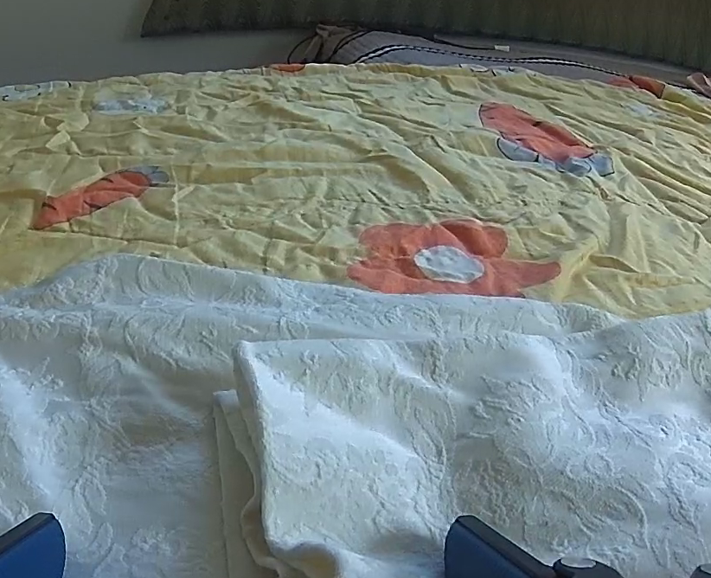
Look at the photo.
Work out how far point x=464, y=169 is from the camera's viewpoint. I need it in inches. No need to be exact. Digits only.
16
How much distance separates the camera from the white textured pants located at x=445, y=419? I need it in inches. No need to be exact. Digits only.
7
Is distance camera to point x=424, y=1 smaller than 100 inches? (yes/no)
yes
farther from camera: point x=666, y=176 than point x=100, y=368? (yes/no)
yes
Am I right that point x=449, y=189 is closer to the camera than point x=666, y=392, or not? (yes/no)
no
Depth to point x=698, y=59, please. I need it in inches. No need to be exact. Digits only.
66
What distance is there between point x=100, y=368 and point x=424, y=1? I need it in inches. No need to be exact. Digits only.
58
